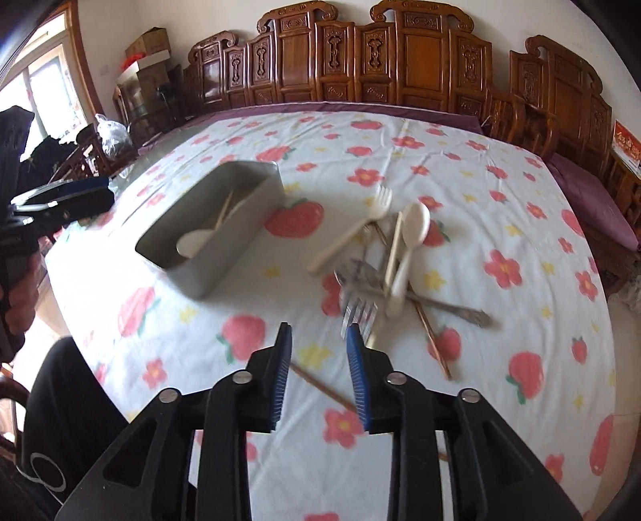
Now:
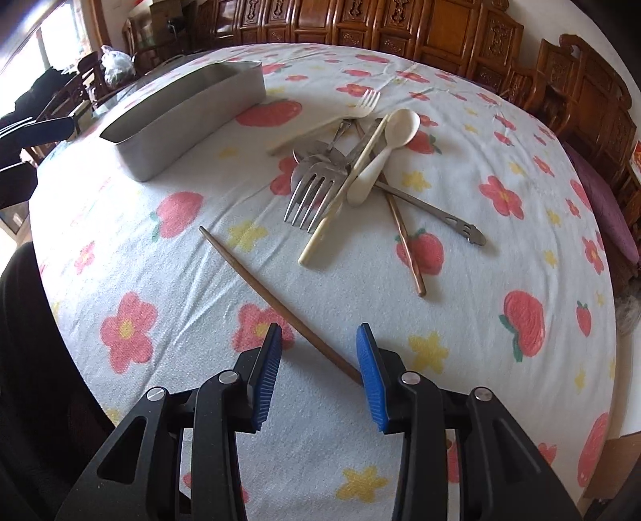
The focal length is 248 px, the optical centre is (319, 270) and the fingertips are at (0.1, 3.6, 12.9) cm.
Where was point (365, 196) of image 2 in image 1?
[400, 310]
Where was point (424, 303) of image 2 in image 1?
[450, 384]
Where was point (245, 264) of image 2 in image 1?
[320, 380]
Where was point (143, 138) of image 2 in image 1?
[193, 265]
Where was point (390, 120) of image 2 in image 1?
[404, 220]
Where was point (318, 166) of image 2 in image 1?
[359, 288]
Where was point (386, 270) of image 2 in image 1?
[421, 367]
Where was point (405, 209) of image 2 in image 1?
[429, 311]
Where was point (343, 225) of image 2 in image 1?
[386, 336]
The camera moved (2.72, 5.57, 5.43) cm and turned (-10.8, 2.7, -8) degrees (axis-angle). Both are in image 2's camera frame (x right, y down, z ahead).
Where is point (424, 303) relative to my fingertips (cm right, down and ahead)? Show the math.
Match in image 1: (450, 384)
Lens distortion: too large to triangulate
Depth by eye ≈ 13.6 cm
Right of the camera ≈ 6.2 cm
Down from the camera ≈ 2.0 cm
Offset = (right, down, depth) - fingertips = (6.2, 2.0, 13.6) - (0.1, 3.6, 12.9) = (6.1, -1.6, 0.7) cm
Between the fingers? no
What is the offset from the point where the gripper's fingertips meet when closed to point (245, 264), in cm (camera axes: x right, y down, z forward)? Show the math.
Match in image 1: (320, 380)
Lens distortion: too large to triangulate
Depth by eye ≈ 14.8 cm
Right of the camera = (x - centre x) × depth / focal length = (245 - 319) × 14.8 / 248 = -4.4 cm
Down from the camera = (y - centre y) × depth / focal length = (264 - 270) × 14.8 / 248 = -0.4 cm
Offset = (right, down, depth) - fingertips = (-4.4, -0.4, 14.8) - (0.1, 3.6, 12.9) = (-4.5, -4.0, 1.9) cm
Between the fingers? no
